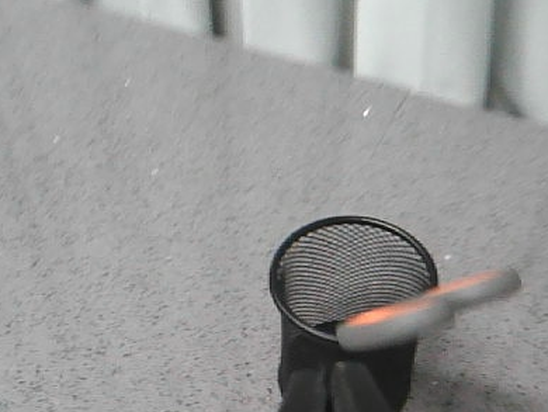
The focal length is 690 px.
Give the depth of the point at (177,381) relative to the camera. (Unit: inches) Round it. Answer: approx. 16 inches
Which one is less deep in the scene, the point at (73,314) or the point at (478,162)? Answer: the point at (73,314)
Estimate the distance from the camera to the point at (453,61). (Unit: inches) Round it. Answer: approx. 24 inches
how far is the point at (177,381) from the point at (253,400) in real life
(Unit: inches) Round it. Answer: approx. 2 inches
